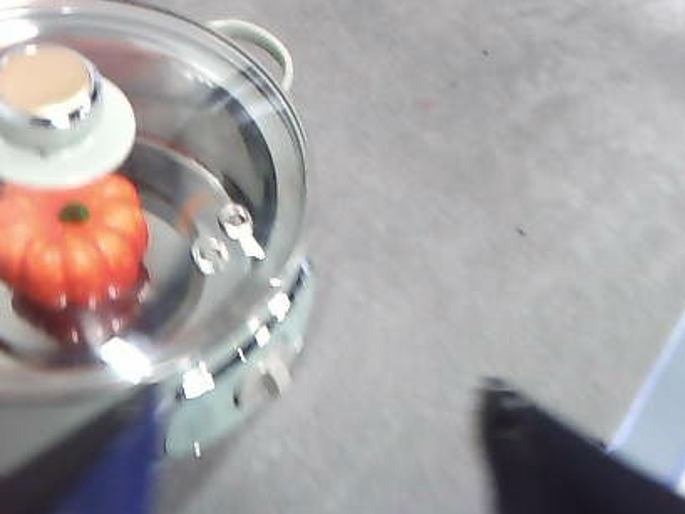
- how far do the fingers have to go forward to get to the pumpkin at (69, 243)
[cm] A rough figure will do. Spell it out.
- Twenty-four centimetres.
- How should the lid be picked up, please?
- Gently, by its top knob
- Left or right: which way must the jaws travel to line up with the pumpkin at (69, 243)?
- Left.
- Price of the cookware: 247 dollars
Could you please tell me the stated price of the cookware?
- 247 dollars
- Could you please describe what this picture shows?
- A pale green pot with a clear glass lid and a small orange pumpkin inside sits on a grey surface, with blurry dark gripper fingers at the bottom edge.
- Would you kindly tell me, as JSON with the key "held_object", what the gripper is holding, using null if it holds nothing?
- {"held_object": null}
